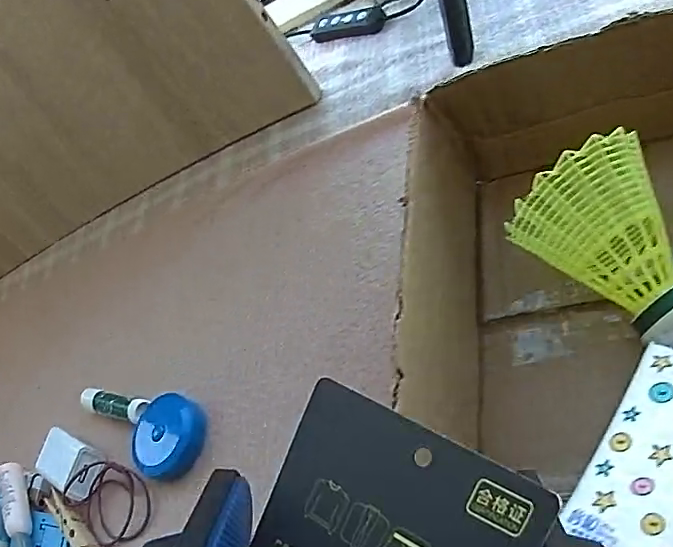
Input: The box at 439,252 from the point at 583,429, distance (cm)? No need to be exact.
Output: 9 cm
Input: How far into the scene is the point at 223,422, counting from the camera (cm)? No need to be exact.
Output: 32 cm
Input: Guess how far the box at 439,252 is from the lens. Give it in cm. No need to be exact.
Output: 24 cm
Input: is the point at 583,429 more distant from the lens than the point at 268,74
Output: no
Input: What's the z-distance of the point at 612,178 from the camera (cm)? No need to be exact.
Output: 20 cm
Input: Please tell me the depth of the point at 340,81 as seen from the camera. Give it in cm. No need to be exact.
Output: 43 cm
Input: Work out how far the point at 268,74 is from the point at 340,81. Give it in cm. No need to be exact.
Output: 5 cm
